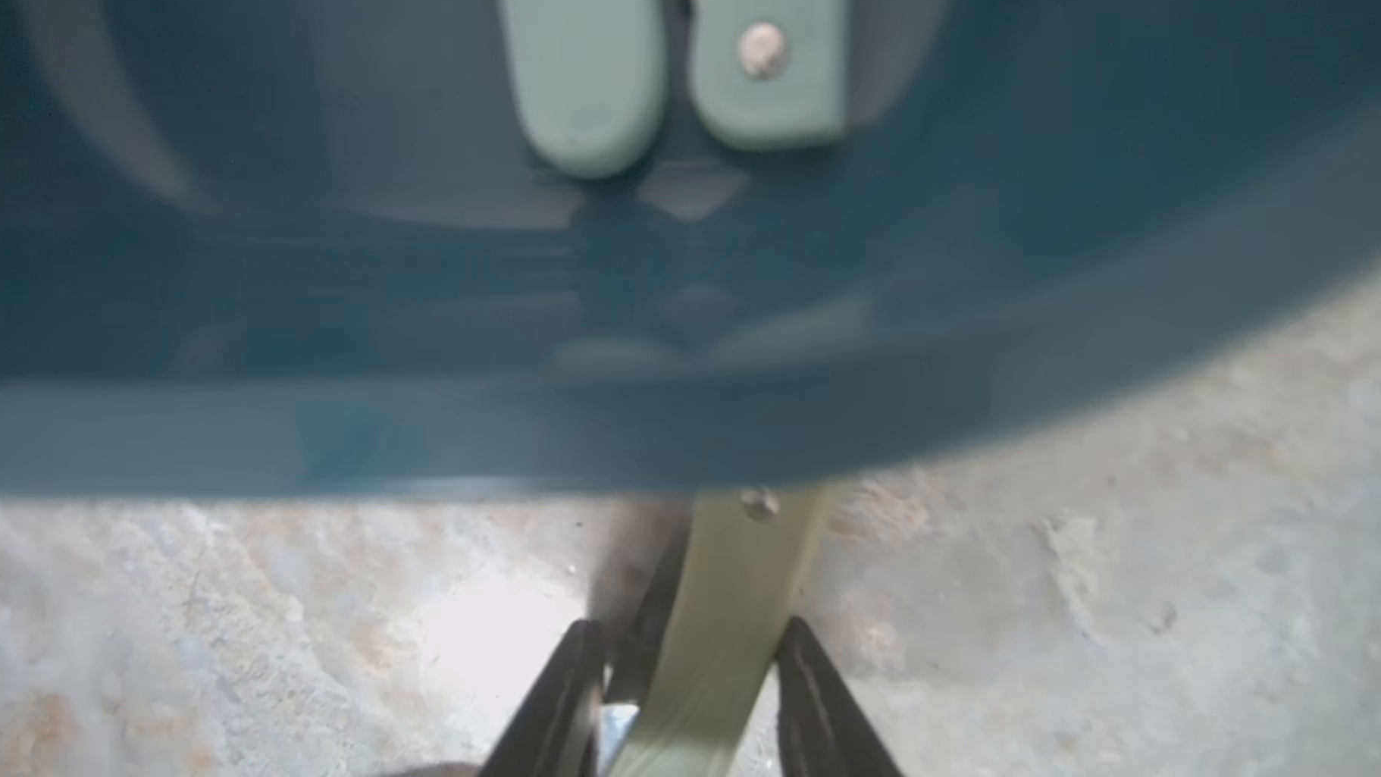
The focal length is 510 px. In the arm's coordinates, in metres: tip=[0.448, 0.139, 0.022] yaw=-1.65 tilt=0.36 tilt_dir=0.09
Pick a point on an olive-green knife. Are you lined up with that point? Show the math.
Olive-green knife: at (737, 614)
Going straight down, the gripper lands at: (690, 637)
Offset right in the picture ≈ 0.008 m
Offset up in the picture ≈ 0.010 m
Picture right, in the arm's axes = (cos(yaw), sin(yaw)) = (cos(-1.65), sin(-1.65)) = (-0.079, -0.997)
Picture up, in the arm's axes = (-sin(yaw), cos(yaw)) = (0.997, -0.079)
Move = offset right × picture right + offset up × picture up = 0.008 × (-0.079, -0.997) + 0.010 × (0.997, -0.079) = (0.009, -0.009) m
Target = tip + move = (0.448, 0.139) + (0.009, -0.009) = (0.457, 0.130) m
Length of the move = √(0.009² + (-0.009)²) = 0.013 m
Lined up (within 0.02 m)? 0.013 < 0.02, so yes
